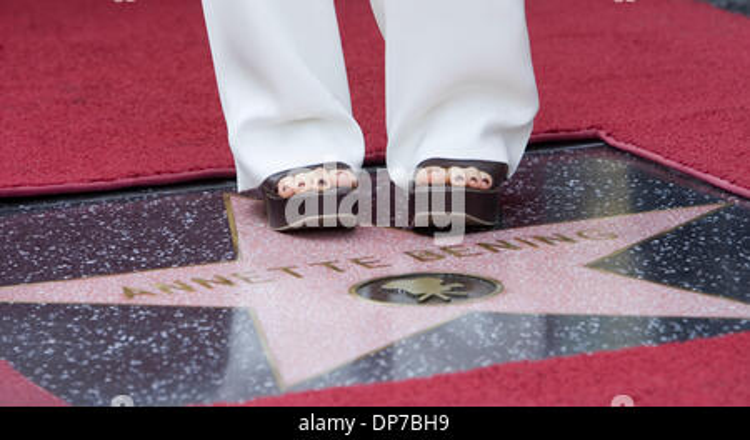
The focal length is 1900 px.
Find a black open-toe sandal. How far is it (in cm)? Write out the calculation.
Pixel: (310, 197)
Edge pixels: (250, 195), (355, 194)
Size in the image = sqrt((355 - 250)**2 + (195 - 194)**2) = 105 px
Physical size ~ 10.4 cm
Distance from the camera = focal length * physical size / size in the image = 1900 * 10.4 / 105 = 188.2 cm
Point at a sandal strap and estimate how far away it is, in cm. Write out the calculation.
Pixel: (467, 162)
Edge pixels: (422, 160), (507, 172)
Size in the image = sqrt((507 - 422)**2 + (172 - 160)**2) = 86 px
Physical size ~ 8.6 cm
Distance from the camera = focal length * physical size / size in the image = 1900 * 8.6 / 86 = 190.0 cm
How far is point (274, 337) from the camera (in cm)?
162.8
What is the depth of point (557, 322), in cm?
163.8
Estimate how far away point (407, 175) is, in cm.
191.9
